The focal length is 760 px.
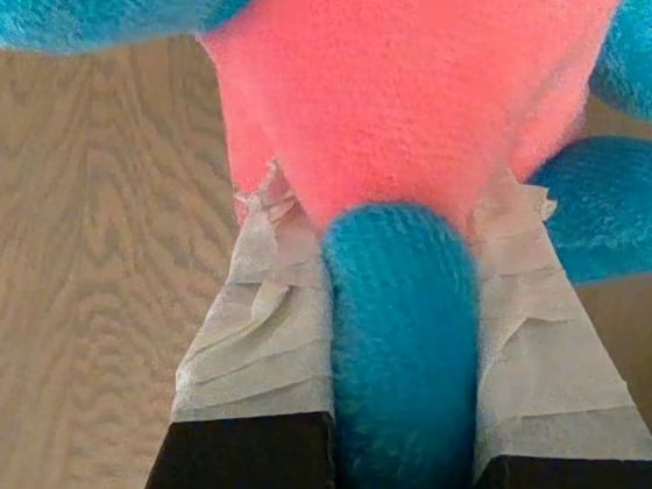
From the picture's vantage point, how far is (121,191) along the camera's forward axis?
1.857 feet

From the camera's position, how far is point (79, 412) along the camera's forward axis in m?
0.588

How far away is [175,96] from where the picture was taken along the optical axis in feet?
1.827

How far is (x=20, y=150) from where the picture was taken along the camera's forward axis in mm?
565

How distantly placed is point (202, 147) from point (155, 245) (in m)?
0.082

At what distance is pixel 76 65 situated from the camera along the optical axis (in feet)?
1.813

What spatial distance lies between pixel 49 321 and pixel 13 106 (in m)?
0.166

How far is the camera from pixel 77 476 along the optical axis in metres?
0.595

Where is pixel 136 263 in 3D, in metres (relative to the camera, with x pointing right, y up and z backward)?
(-0.143, -0.014, -0.572)

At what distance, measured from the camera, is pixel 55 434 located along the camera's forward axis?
59.1 centimetres

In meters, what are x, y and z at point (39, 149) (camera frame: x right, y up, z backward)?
(-0.217, 0.072, -0.564)

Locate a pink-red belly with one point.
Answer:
(424, 36)

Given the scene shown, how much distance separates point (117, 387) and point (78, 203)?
0.144m

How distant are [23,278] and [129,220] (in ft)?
0.310

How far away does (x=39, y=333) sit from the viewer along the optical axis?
581 mm
